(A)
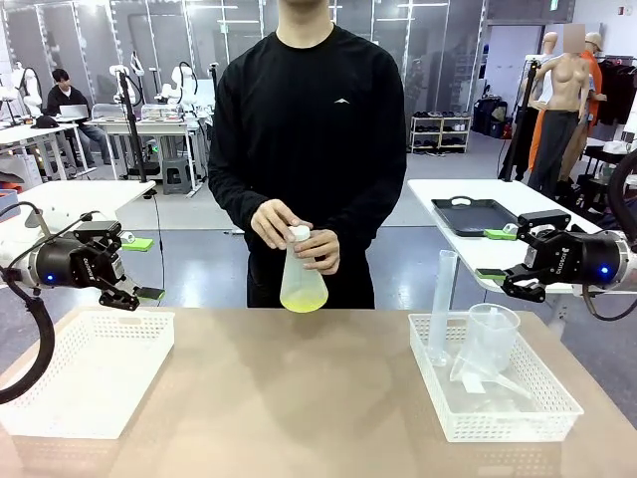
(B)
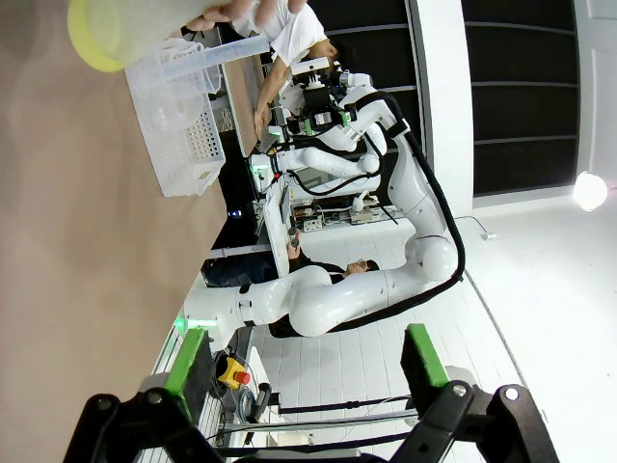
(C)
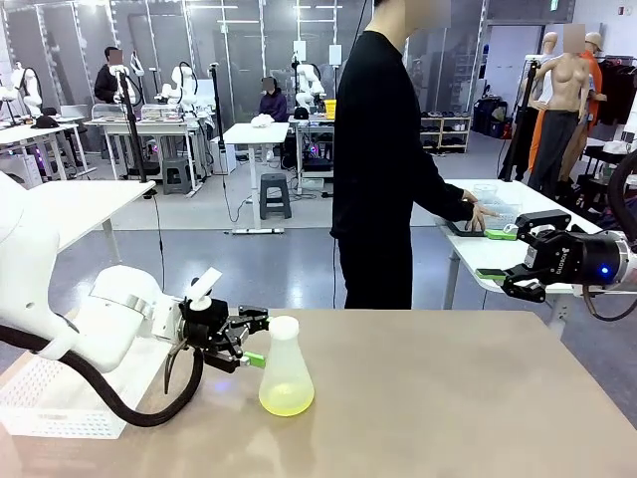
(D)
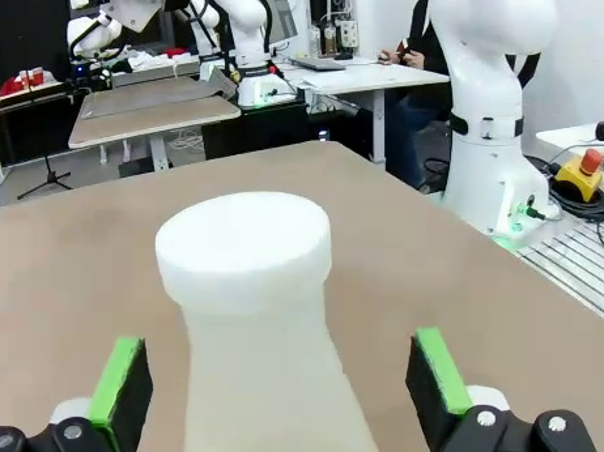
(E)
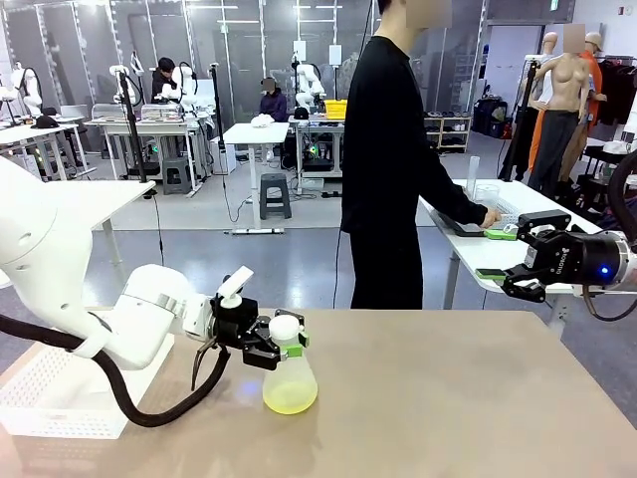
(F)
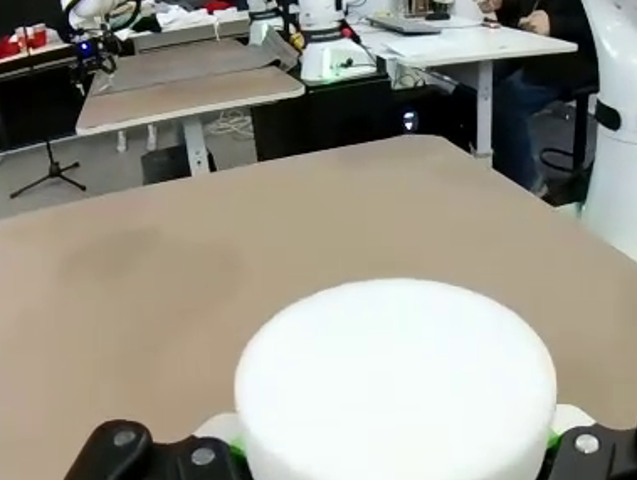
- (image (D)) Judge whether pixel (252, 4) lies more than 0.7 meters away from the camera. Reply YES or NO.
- YES.
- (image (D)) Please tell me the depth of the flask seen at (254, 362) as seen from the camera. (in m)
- Approximately 0.131 meters.
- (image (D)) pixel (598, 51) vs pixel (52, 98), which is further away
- Pixel (52, 98).
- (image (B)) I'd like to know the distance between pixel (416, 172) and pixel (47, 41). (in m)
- Approximately 0.775 meters.
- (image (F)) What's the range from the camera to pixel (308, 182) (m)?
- Approximately 0.641 meters.
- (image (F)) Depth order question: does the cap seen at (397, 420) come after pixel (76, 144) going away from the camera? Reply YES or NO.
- NO.
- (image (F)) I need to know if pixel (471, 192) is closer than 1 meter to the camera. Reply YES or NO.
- YES.
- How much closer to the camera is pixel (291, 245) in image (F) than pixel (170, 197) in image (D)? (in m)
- 0.101 meters.
